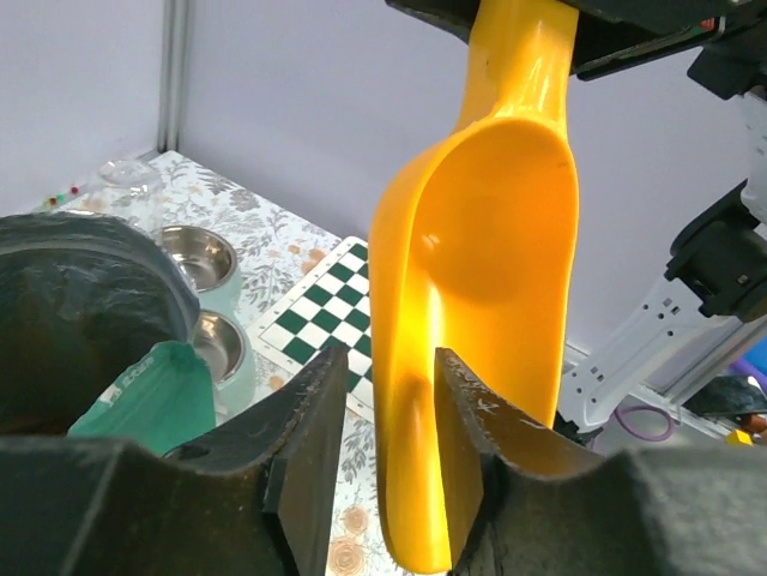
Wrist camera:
fingertips to the scoop at 472,239 (centimetres): 4.4
fingertips to the teal bag at 155,411 (centimetres): 13.0
